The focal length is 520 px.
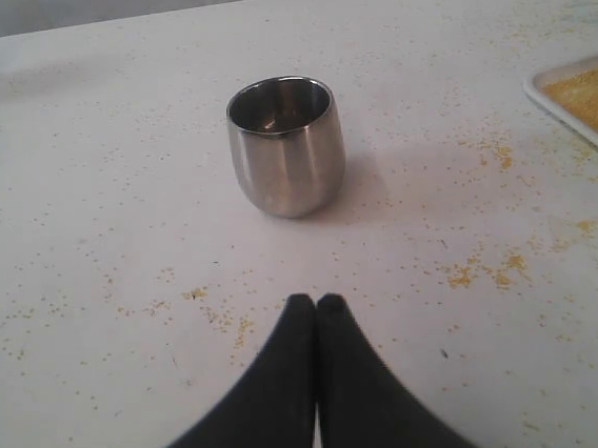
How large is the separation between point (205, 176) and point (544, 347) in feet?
0.843

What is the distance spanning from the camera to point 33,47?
2.075 feet

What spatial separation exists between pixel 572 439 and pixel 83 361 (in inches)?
9.72

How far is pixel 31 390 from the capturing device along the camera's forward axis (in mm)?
287

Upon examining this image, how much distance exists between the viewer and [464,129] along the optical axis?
15.79 inches

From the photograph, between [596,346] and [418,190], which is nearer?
[596,346]

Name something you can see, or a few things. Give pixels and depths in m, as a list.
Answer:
- upright steel cup (286, 144): 0.302 m

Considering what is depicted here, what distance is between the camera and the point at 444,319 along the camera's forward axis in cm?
28.2

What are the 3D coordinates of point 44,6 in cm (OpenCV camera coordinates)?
(-36.7, -31.4, 74.6)

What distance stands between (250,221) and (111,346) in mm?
116

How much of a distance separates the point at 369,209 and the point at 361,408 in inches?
11.06

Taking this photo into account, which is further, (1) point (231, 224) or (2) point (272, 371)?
(1) point (231, 224)

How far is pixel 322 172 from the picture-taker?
0.327 m

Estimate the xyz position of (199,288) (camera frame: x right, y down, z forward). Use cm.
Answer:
(-6.1, 3.9, 32.1)

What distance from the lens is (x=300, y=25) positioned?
583mm

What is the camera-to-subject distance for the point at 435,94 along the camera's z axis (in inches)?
17.40

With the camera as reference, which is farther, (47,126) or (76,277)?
(47,126)

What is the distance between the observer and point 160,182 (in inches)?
15.78
